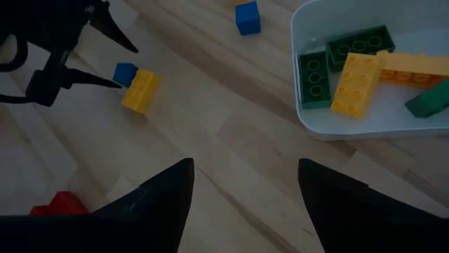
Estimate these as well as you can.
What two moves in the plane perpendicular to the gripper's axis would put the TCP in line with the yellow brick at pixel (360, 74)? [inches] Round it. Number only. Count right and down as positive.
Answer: (5, -1)
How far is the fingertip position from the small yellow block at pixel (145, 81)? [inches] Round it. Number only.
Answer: 11
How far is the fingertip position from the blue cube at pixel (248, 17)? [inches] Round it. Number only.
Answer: 10
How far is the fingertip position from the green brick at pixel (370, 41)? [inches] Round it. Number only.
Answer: 10
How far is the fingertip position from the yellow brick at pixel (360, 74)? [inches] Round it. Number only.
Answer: 7
